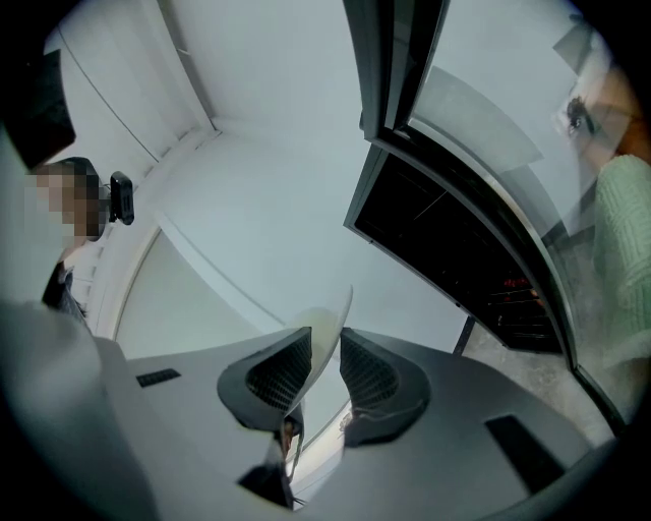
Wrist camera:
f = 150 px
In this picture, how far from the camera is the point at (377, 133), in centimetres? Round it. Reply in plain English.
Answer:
The point at (377, 133) is at a depth of 13 centimetres.
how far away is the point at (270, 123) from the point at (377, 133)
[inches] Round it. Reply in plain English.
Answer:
The Euclidean distance from the point at (377, 133) to the point at (270, 123) measures 42 inches.
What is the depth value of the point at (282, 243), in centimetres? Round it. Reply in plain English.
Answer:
The point at (282, 243) sits 78 centimetres from the camera.
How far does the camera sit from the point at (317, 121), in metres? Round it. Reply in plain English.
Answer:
Measured from the camera, the point at (317, 121) is 0.64 metres away.
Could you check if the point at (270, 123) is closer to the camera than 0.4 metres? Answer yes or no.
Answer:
No.
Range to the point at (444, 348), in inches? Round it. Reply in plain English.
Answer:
The range from the camera to the point at (444, 348) is 26 inches.
